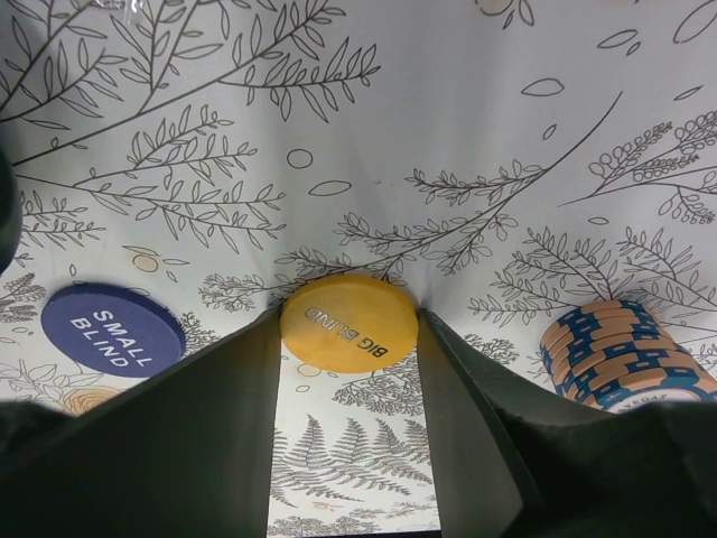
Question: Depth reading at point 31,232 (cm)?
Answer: 12.8

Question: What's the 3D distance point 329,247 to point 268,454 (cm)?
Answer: 6.0

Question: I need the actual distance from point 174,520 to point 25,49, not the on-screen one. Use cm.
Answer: 10.0

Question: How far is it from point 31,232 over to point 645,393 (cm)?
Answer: 18.5

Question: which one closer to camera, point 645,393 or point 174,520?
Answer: point 174,520

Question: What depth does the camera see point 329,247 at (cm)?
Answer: 13.0

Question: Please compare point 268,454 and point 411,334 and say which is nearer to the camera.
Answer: point 268,454

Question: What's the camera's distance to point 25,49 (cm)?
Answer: 9.4

